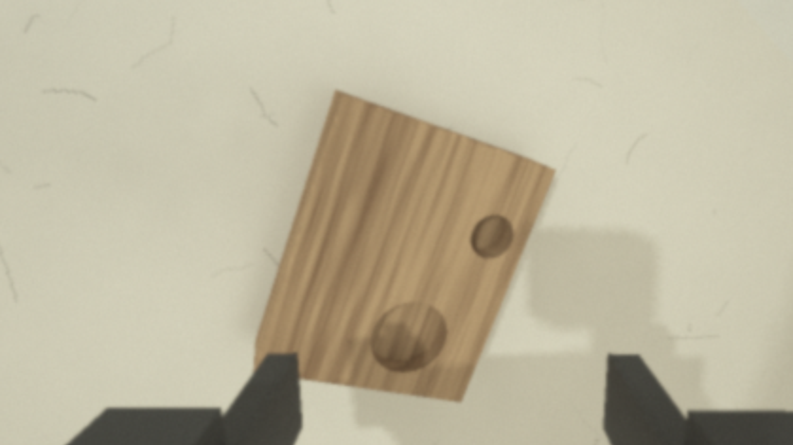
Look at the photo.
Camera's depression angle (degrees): 68°
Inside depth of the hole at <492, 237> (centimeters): 0.9 centimeters
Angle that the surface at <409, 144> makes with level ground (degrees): 0°
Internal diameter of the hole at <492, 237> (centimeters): 1.4 centimeters
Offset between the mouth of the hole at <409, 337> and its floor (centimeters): 0.7 centimeters
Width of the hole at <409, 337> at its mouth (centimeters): 2.4 centimeters
